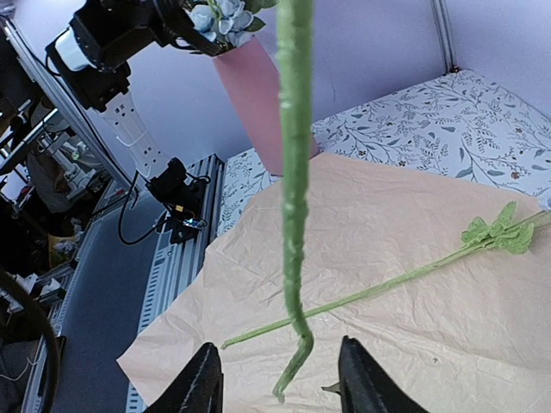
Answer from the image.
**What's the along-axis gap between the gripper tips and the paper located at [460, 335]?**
About 4.2 inches.

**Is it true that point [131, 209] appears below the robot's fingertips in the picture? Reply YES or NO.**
NO.

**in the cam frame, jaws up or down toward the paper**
Down.

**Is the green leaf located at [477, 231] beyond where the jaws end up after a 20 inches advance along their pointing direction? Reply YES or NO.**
NO.

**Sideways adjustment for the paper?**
7.9 inches right.

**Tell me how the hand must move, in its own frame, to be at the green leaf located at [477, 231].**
10.2 inches right, 3.1 inches down, 8.3 inches forward.

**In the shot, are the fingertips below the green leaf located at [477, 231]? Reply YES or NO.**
YES.

